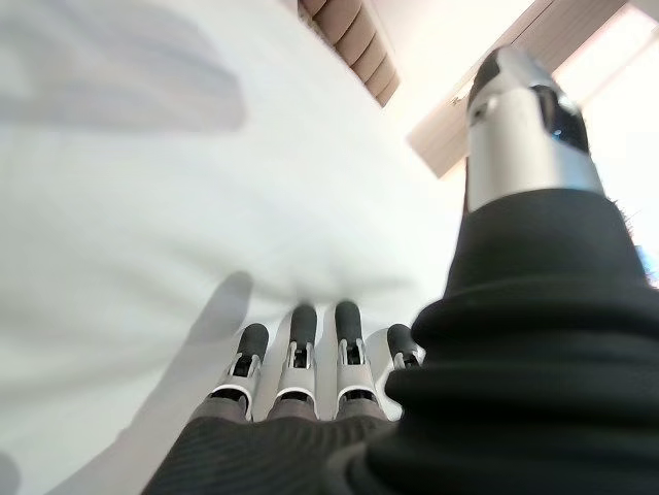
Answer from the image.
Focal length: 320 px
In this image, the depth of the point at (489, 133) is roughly 0.070 metres.
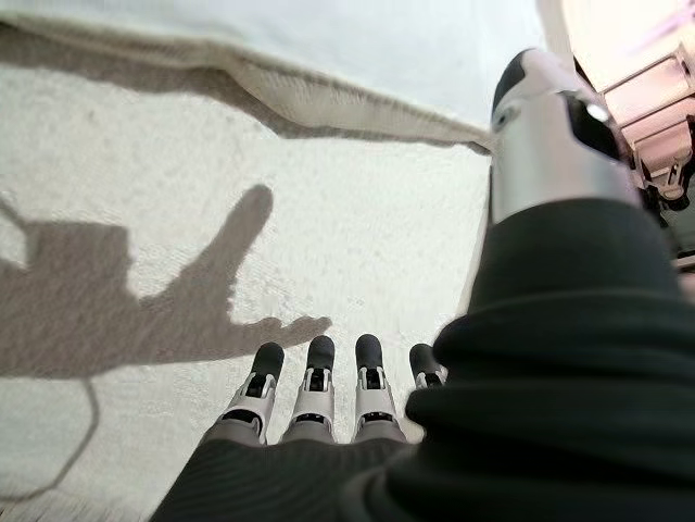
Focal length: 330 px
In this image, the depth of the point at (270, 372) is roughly 0.127 metres.
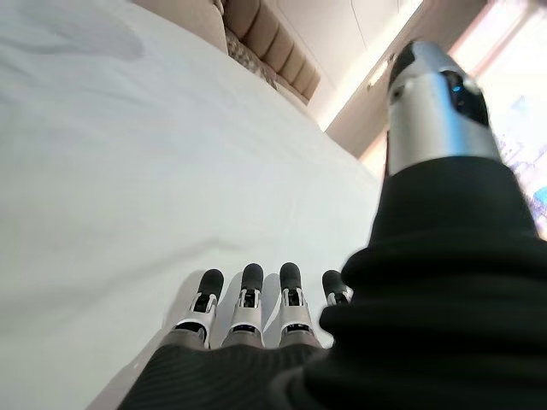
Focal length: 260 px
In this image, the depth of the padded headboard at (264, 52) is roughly 1.570 metres.
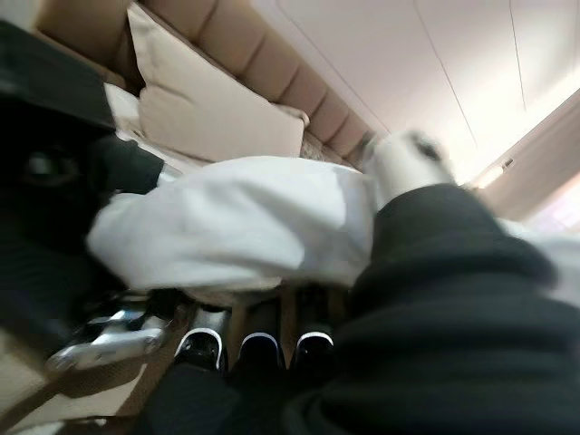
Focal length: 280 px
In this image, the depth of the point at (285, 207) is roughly 0.081 metres.
